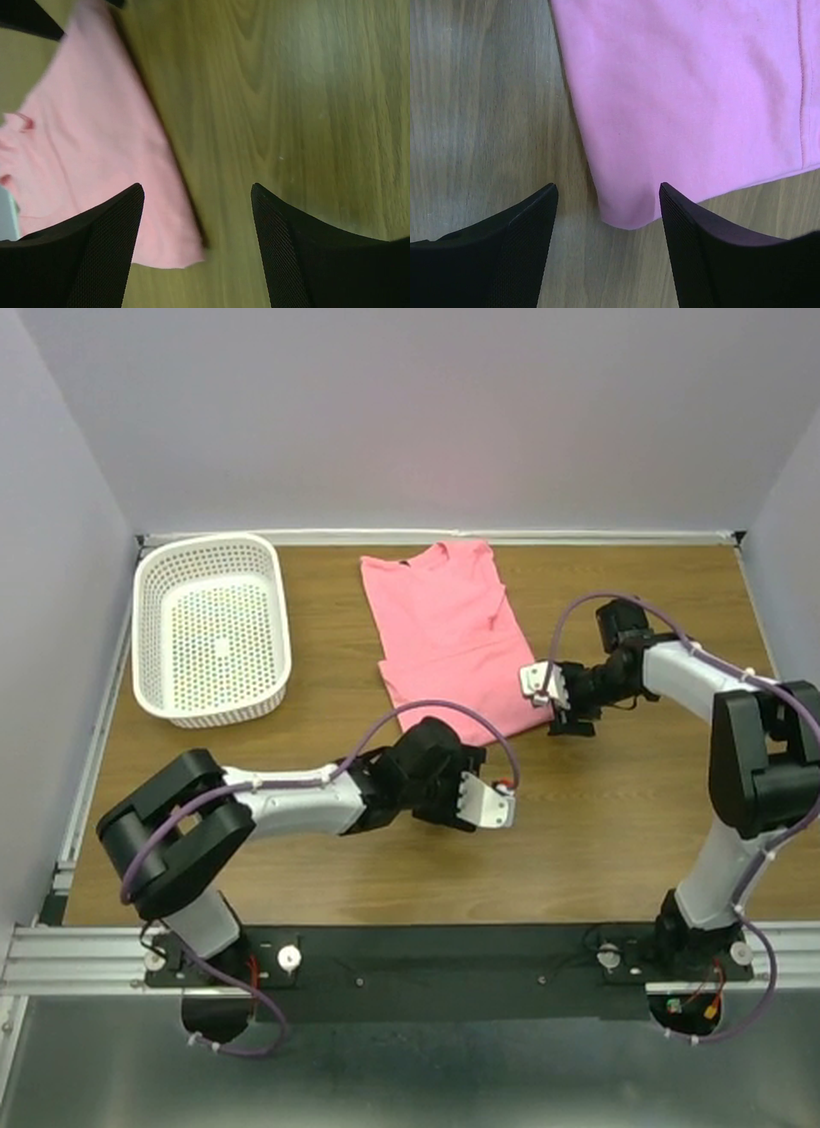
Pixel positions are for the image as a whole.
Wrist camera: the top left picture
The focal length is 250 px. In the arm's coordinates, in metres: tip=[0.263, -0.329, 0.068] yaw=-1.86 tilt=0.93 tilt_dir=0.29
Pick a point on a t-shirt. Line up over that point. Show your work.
T-shirt: pixel (97, 147)
Spot straight below the gripper: (237, 171)
Error right in the picture ≈ -0.175 m
Error up in the picture ≈ 0.009 m
Picture right, in the arm's axes = (cos(yaw), sin(yaw)) = (cos(-1.86), sin(-1.86)) = (-0.285, -0.958)
Picture up, in the arm's axes = (-sin(yaw), cos(yaw)) = (0.958, -0.285)
Move = error right * picture right + error up * picture up = -0.175 * (-0.285, -0.958) + 0.009 * (0.958, -0.285) = (0.058, 0.165) m
Goal = tip + move = (0.263, -0.329) + (0.058, 0.165) = (0.321, -0.164) m
Distance to move = sqrt(0.058^2 + 0.165^2) = 0.175 m
Already lined up (within 0.02 m)? 0.175 >= 0.02, so no
